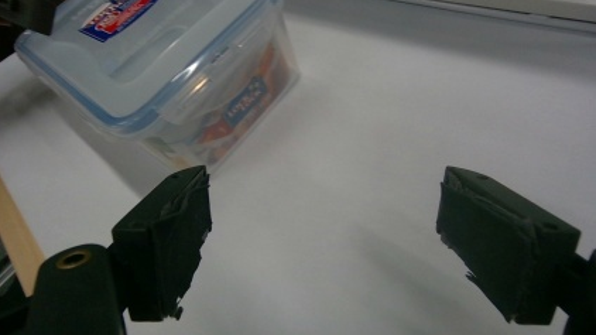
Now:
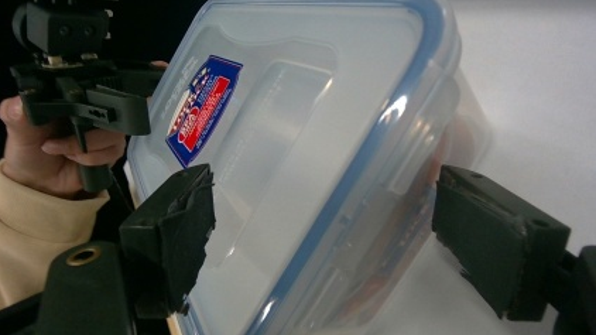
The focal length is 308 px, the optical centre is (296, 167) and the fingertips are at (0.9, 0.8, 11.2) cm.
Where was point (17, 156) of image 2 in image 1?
out of view
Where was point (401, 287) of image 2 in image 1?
[241, 149]
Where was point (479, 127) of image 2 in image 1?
[291, 66]
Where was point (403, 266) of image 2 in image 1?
[242, 128]
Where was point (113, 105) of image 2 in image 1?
out of view
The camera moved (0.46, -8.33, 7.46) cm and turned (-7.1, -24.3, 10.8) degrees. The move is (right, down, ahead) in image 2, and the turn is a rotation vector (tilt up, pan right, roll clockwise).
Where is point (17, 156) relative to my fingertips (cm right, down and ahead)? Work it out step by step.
Same point in image 1: out of view, so can't triangulate
Depth ≈ 23.4 cm
Right of the camera ≈ -21.5 cm
Down from the camera ≈ -0.9 cm
Offset = (right, down, depth) - fingertips = (-21.5, -0.9, 23.4) - (0.9, 0.8, 11.2) = (-22.4, -1.7, 12.2) cm
If I closed now, would that point be between the fingertips? no
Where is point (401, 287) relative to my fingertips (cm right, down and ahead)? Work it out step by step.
Same point in image 1: (241, 149)
Lens distortion: small
With the camera's turn undone = (241, 149) rotated by (7.1, 24.3, -10.8) degrees = (367, 108)
Parallax in y = 108 - 287 = -179 px
Pixels from centre = 108 - 167 = -59 px
Depth = (focal length · move down - pixels from centre · move ahead) / parallax = (308 · (-8.33) - (-59) · 7.46) / (-179) = (-2565.64 - (-440.14)) / (-179) = -2125.5 / (-179) = 11.9 cm
Right of the camera = (x - centre x) · depth / focal length = (401 - 296) · 11.9 / 308 = 4.1 cm
Down from the camera = (y - centre y) · depth / focal length = (287 - 167) · 11.9 / 308 = 4.6 cm
Offset = (right, down, depth) - fingertips = (4.1, 4.6, 11.9) - (0.9, 0.8, 11.2) = (3.2, 3.8, 0.7) cm
If I closed now, would that point be between the fingertips? no
